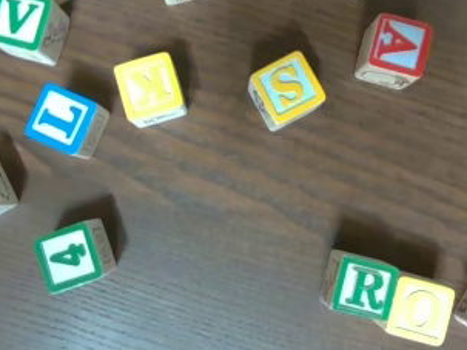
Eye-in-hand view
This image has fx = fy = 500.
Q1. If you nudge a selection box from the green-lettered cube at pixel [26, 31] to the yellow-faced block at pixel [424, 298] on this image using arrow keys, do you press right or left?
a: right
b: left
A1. a: right

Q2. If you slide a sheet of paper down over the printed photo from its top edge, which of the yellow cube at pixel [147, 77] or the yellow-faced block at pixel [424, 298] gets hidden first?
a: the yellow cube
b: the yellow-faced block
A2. a: the yellow cube

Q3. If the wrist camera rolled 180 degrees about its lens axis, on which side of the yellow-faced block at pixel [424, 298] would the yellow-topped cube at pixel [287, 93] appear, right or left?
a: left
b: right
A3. b: right

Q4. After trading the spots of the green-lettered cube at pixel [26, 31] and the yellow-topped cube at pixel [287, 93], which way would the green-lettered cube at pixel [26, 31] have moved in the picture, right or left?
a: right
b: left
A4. a: right

